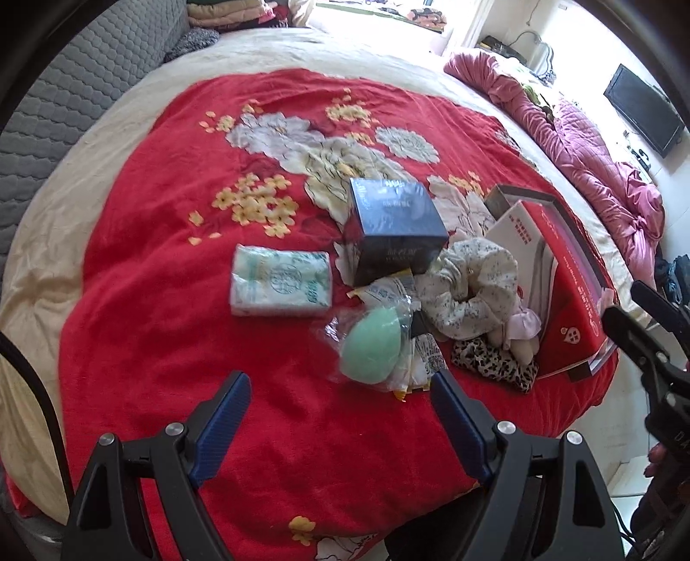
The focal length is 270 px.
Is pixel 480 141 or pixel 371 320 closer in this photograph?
pixel 371 320

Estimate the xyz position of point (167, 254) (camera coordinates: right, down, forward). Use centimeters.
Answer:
(-15.8, -4.3, 19.9)

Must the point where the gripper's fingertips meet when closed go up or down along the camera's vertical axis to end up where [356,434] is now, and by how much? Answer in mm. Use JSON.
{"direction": "down", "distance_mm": 62}

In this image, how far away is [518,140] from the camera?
0.565m

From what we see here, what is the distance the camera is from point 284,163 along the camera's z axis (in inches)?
11.72

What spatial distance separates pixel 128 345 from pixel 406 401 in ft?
0.770

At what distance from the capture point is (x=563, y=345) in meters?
0.190

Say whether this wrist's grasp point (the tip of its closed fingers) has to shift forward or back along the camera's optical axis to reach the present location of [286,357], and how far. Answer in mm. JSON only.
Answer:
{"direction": "forward", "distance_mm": 66}

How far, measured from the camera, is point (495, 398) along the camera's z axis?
20.4 cm

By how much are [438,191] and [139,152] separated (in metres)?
0.423

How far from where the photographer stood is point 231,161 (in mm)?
281

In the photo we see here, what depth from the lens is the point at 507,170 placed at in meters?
0.409

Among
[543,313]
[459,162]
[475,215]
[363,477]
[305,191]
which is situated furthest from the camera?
[459,162]

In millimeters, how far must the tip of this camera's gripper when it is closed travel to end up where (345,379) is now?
64

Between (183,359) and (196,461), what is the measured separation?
0.457 ft

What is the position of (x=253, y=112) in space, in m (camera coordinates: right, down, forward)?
(-0.149, -0.318, 0.343)

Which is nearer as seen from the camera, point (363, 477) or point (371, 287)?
point (363, 477)

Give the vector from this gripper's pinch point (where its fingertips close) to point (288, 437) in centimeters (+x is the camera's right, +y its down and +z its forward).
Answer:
(-3.7, 5.9, 3.4)

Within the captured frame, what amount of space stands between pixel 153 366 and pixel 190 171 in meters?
0.234

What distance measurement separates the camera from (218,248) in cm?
21.7

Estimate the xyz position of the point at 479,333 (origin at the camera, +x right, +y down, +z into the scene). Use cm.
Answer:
(12.7, 2.9, 22.2)

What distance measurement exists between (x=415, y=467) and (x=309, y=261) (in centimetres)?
18.5

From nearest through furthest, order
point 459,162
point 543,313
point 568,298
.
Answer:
point 568,298, point 543,313, point 459,162

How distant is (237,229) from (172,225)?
2.86 inches

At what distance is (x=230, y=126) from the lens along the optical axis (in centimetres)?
31.6

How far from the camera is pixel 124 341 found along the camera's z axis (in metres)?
0.165

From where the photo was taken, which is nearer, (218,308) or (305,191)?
(218,308)
